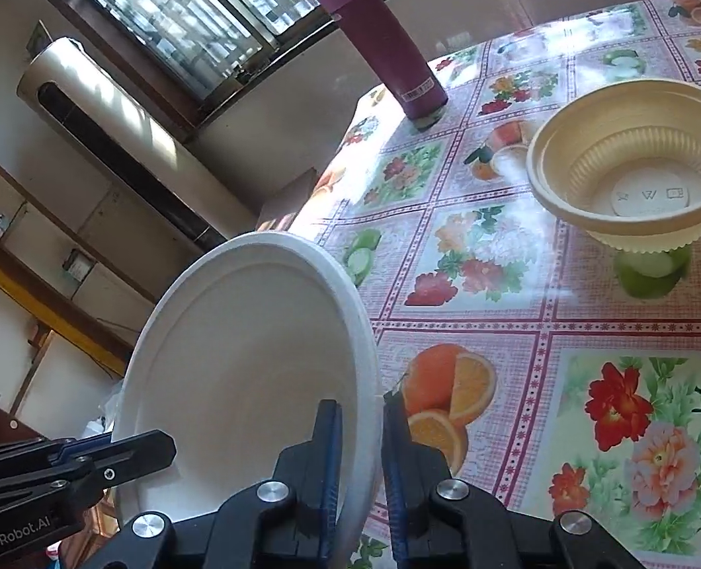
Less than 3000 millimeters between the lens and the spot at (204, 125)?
yep

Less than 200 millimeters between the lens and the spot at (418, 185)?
nope

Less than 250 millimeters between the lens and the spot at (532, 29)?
nope

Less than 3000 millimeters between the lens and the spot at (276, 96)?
yep

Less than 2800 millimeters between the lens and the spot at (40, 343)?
yep

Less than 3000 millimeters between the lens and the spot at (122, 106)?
yep

